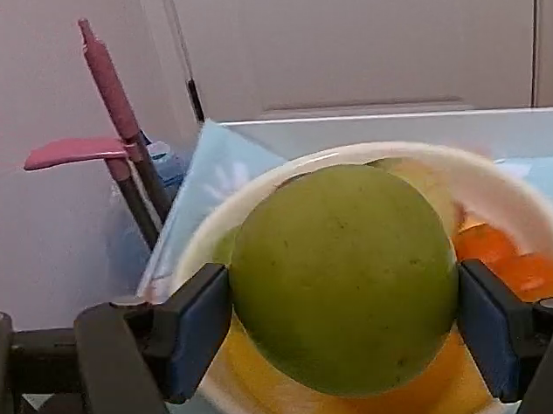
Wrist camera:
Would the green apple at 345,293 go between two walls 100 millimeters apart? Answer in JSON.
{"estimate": true}
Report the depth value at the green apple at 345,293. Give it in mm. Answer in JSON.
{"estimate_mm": 125}
